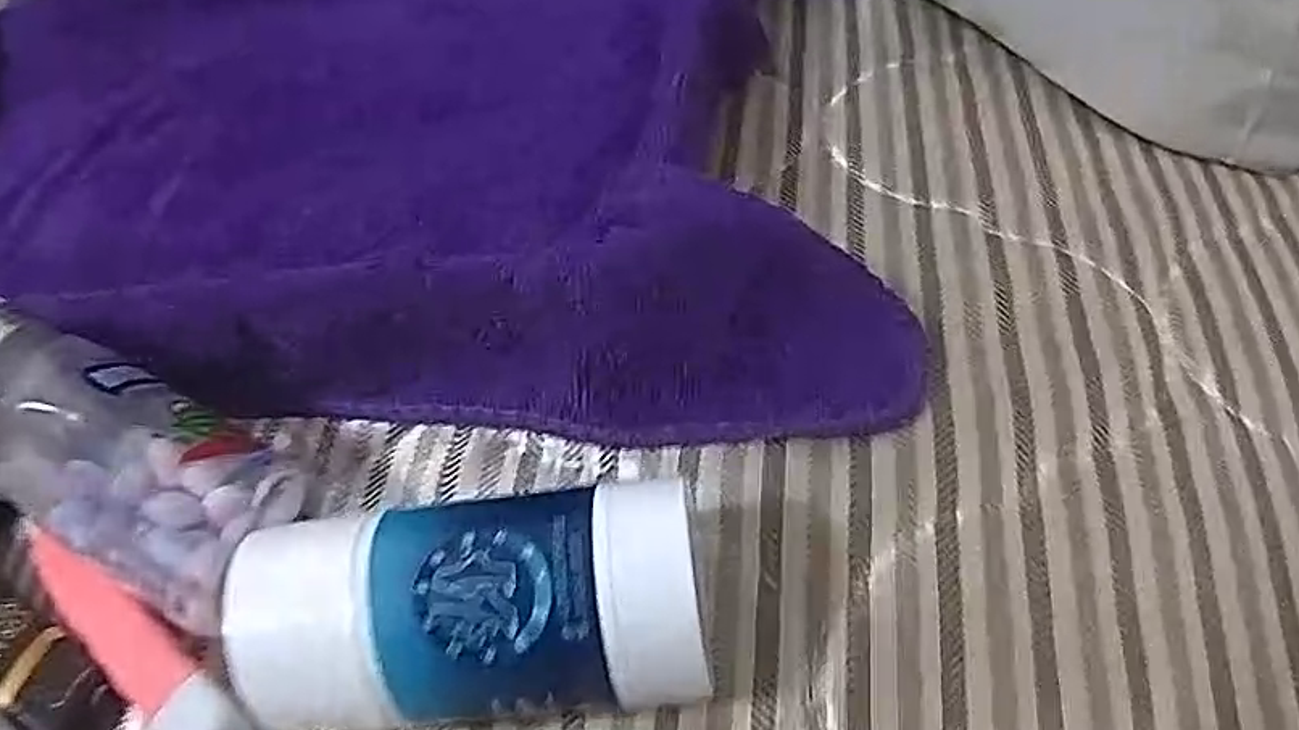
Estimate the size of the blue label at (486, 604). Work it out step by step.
Actual span: about 3.2 cm
Edges: (475, 502), (498, 715)
Span in the image = sqrt((498 - 475)^2 + (715 - 502)^2) = 214 px
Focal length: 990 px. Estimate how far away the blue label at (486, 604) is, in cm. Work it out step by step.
Depth = focal length * actual span / span in the image = 990 * 3.2 / 214 = 14.8 cm
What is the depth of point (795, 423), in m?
0.185
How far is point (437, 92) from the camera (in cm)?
26.3
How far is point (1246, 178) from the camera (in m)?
0.231
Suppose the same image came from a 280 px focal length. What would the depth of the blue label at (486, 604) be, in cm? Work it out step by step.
Depth = focal length * actual span / span in the image = 280 * 3.2 / 214 = 4.2 cm
